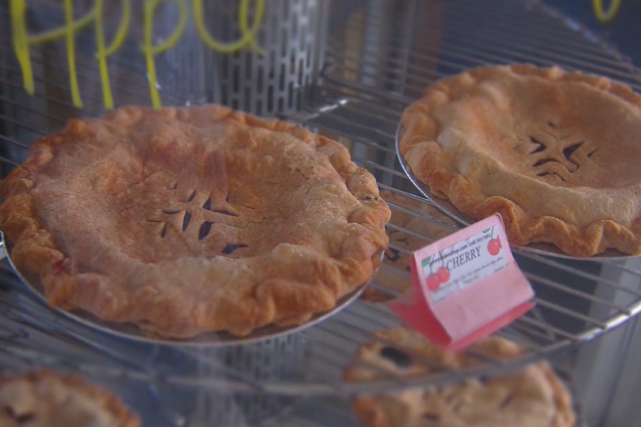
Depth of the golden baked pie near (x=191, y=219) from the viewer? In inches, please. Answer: 32.3 inches.
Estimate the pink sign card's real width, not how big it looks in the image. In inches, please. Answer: 2.7 inches.
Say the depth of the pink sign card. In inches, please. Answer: 29.7 inches.
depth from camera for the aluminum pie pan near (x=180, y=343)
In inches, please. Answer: 28.5 inches.
